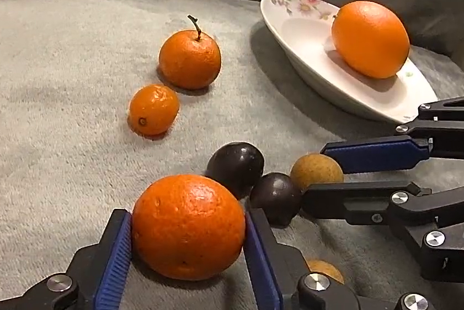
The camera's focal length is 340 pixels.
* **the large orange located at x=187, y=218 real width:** 3.8 cm
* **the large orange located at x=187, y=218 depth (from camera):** 10.3 cm
